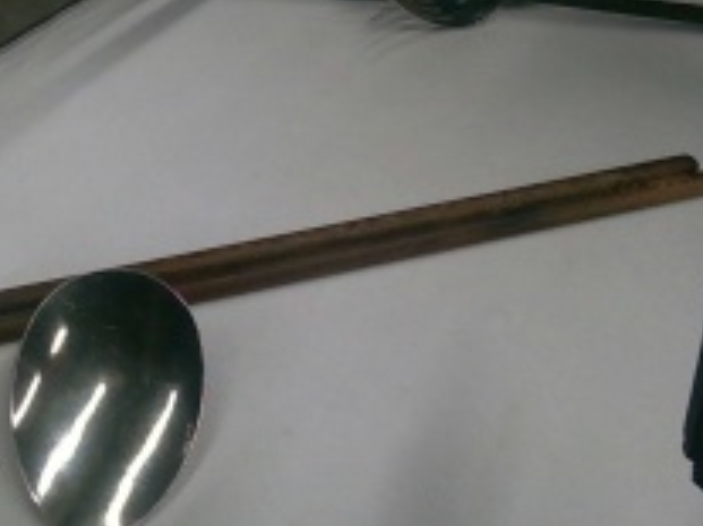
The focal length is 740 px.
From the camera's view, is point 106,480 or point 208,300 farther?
point 208,300

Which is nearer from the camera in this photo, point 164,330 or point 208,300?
point 164,330

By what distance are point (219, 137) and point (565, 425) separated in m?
0.118

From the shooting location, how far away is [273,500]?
14.2cm

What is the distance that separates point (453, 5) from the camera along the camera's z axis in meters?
0.277

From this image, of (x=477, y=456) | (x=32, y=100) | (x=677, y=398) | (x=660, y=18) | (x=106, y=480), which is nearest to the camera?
(x=106, y=480)

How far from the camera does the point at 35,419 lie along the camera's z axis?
0.130 meters

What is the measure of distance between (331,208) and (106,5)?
0.373 feet

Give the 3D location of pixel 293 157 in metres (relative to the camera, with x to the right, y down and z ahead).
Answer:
(-0.017, -0.030, 0.209)

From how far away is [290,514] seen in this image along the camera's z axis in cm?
14.1

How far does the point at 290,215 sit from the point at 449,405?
2.54 inches

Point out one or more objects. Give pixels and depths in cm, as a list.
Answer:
- steel spoon (110, 381): 13.5 cm

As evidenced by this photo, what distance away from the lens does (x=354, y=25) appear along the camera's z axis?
0.855ft

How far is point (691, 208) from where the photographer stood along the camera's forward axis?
9.03 inches

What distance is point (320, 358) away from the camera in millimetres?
167

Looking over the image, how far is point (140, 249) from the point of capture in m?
0.176

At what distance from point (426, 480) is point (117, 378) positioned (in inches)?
2.58

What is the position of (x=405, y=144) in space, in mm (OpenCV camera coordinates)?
(15, -35, 223)
